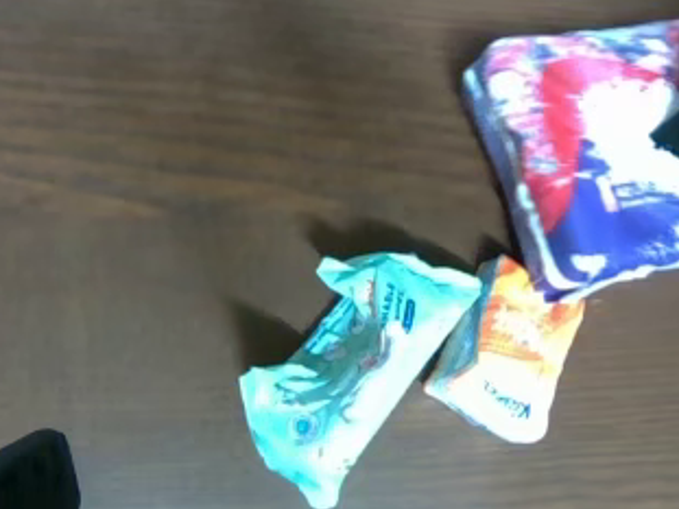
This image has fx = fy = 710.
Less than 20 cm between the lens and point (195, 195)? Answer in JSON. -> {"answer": false}
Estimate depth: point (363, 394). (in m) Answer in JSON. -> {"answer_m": 0.30}
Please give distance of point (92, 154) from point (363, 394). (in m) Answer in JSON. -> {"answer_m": 0.17}
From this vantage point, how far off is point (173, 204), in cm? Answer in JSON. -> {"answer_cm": 35}
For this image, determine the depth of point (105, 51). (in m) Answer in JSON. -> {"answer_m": 0.36}
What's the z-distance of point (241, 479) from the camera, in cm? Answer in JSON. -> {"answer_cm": 32}
